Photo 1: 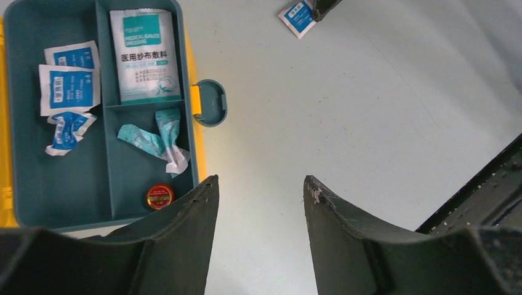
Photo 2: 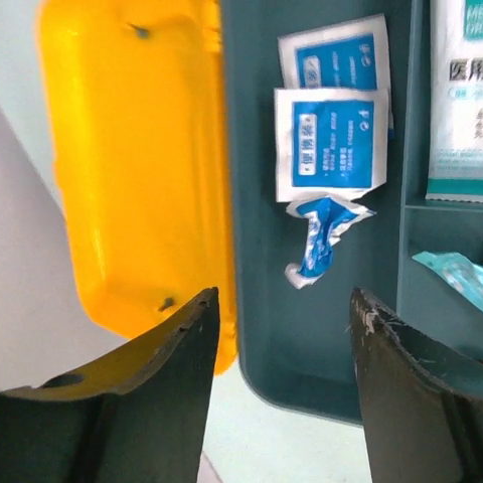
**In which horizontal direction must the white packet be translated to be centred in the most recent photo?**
left

